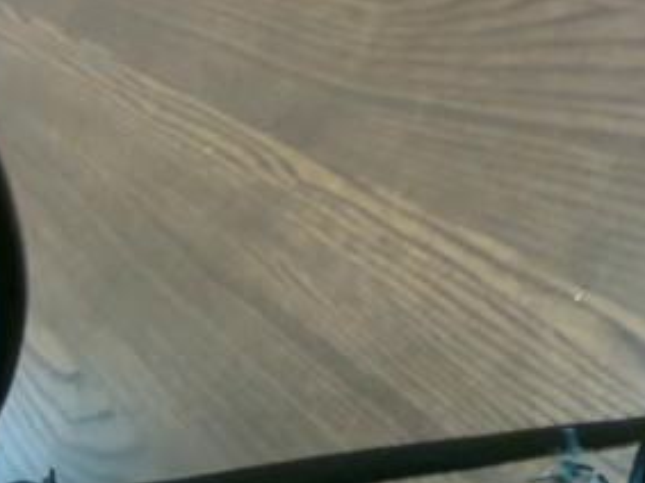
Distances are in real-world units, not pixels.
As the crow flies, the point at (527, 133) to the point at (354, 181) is 8.5 centimetres.
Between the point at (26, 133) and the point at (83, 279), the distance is 17.3 centimetres.
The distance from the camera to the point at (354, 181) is 35.8 centimetres.
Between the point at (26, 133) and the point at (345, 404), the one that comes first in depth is the point at (345, 404).
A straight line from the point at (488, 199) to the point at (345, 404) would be 10.5 centimetres long.
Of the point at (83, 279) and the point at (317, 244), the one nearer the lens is the point at (317, 244).
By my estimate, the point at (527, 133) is 31.8 centimetres from the camera.
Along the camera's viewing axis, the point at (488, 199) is 31.3 centimetres out.
